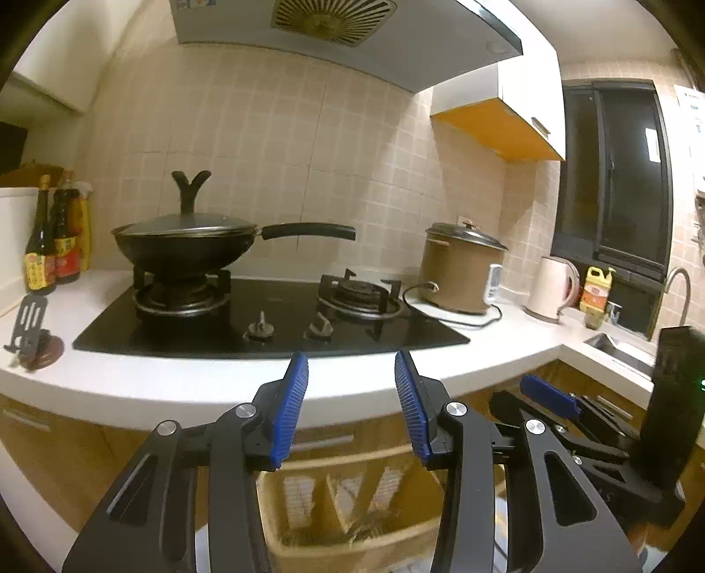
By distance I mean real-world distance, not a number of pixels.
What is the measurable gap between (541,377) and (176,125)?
1.31 metres

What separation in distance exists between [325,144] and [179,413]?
2.677ft

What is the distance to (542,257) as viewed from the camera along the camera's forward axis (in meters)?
0.87

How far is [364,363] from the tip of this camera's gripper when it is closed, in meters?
0.27

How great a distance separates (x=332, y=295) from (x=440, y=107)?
2.710ft

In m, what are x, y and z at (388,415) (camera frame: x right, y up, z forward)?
(0.055, -0.184, 0.371)

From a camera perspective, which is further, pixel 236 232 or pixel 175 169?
pixel 175 169

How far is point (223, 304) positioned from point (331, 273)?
46.6 centimetres

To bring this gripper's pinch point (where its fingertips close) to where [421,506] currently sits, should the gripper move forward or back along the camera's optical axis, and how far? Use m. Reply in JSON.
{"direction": "forward", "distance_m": 0.056}

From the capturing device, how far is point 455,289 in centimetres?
73.3

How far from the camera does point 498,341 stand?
0.56 m

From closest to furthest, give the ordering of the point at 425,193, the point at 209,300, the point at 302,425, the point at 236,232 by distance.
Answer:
1. the point at 302,425
2. the point at 236,232
3. the point at 209,300
4. the point at 425,193

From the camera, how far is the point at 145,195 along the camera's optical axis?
1.929 ft

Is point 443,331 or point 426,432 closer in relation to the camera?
point 426,432

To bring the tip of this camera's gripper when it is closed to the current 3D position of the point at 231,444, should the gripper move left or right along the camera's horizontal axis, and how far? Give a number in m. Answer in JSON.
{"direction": "left", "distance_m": 0.033}

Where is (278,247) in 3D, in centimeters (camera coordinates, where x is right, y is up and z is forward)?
(-22.9, 13.9, 81.4)

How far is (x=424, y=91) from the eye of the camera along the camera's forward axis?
83.3 cm

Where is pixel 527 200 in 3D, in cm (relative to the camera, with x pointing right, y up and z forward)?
(82.0, 42.8, 102.5)

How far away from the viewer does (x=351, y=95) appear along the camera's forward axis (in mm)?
743

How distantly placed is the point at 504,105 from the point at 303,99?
643 mm

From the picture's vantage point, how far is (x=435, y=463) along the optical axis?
64 millimetres

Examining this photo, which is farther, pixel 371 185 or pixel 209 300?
pixel 371 185

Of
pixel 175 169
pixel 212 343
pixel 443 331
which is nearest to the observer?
pixel 212 343

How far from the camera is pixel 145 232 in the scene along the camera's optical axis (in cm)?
32.3

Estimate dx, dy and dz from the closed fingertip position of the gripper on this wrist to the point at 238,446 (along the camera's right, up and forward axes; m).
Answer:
(-0.031, -0.008, -0.069)

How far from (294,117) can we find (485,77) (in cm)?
64.9

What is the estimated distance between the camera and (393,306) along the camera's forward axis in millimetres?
661
